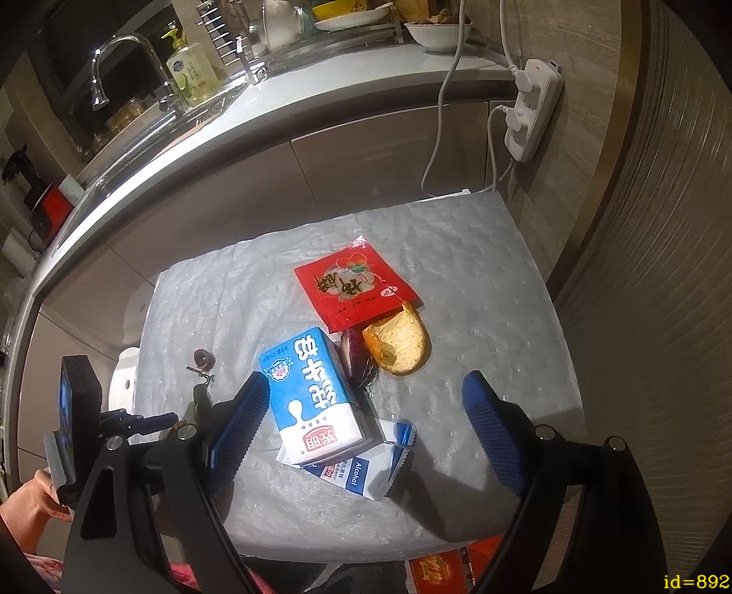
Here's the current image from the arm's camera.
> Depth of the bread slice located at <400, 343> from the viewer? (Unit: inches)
9.9 inches.
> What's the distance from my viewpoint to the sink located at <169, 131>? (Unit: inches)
23.9 inches.
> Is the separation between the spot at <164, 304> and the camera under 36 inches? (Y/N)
Y.
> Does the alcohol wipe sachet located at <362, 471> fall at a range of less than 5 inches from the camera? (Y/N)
N.
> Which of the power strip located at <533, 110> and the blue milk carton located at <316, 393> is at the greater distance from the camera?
The power strip.
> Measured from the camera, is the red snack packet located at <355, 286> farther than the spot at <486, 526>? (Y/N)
Y.
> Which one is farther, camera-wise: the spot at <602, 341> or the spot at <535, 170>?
The spot at <535, 170>.
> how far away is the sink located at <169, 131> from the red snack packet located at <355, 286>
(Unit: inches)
33.9 inches.
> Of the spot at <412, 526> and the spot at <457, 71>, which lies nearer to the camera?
The spot at <412, 526>.
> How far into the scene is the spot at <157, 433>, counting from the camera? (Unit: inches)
10.2 inches.
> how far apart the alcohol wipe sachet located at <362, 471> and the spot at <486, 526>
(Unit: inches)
4.7 inches.
